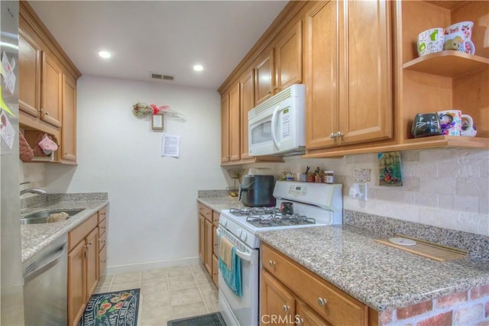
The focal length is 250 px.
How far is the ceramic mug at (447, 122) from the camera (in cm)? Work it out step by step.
Edges: (449, 109), (449, 135)
Physical span ≈ 9.8 cm
Span in pixels = 135 - 109 = 26 px
Distance from the camera = focal length × physical span / span in pixels = 250 × 9.8 / 26 = 94.2 cm
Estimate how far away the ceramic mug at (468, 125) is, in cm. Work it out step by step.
Edges: (468, 114), (468, 136)
Physical span ≈ 8.5 cm
Span in pixels = 136 - 114 = 22 px
Distance from the camera = focal length × physical span / span in pixels = 250 × 8.5 / 22 = 96.6 cm
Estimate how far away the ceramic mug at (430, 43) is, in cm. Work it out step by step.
Edges: (430, 28), (430, 53)
Physical span ≈ 9.8 cm
Span in pixels = 53 - 28 = 25 px
Distance from the camera = focal length × physical span / span in pixels = 250 × 9.8 / 25 = 98.0 cm
